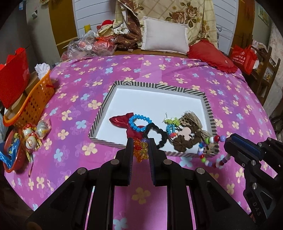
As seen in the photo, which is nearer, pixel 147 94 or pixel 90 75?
pixel 147 94

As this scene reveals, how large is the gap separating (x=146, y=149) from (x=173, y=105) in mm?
251

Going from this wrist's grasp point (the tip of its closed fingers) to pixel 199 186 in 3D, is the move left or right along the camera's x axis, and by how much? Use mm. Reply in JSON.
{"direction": "right", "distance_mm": 38}

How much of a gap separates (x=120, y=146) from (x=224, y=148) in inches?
7.98

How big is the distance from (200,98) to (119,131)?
0.30 m

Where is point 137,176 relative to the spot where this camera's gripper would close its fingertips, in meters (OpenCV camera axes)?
(-0.006, 0.102, 0.087)

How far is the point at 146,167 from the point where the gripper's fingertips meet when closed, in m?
0.13

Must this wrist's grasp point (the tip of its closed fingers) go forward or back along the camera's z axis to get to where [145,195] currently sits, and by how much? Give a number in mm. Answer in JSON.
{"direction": "forward", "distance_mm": 60}

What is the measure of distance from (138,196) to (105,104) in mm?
266

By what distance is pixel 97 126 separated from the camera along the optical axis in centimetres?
27.7

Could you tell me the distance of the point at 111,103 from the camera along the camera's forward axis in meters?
0.35

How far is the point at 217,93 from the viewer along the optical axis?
15.51 inches

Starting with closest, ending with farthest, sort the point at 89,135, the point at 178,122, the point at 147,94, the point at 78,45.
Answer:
the point at 89,135, the point at 178,122, the point at 147,94, the point at 78,45

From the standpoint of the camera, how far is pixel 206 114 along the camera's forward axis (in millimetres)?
307

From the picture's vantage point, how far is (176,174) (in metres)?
0.06

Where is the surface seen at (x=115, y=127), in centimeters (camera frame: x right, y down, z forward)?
(-6.7, 3.2, 29.5)

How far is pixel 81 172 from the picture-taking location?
62mm

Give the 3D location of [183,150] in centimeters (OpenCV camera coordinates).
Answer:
(10.7, 8.4, 24.3)

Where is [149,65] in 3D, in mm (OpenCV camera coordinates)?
(46, -249, 505)

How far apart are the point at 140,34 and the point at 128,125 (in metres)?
0.82

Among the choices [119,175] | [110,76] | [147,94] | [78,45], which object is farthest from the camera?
[78,45]

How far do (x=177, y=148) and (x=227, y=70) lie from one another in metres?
0.71

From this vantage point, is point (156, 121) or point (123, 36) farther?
point (123, 36)

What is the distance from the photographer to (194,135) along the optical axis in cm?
25.4

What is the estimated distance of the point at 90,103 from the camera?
0.35 metres

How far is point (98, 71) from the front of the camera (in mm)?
493

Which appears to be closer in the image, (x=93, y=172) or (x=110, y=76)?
(x=93, y=172)
